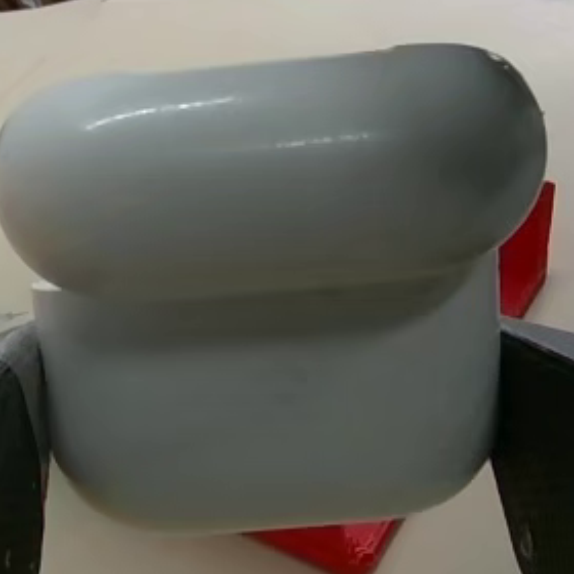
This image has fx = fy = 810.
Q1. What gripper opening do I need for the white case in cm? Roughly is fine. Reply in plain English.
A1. 5 cm

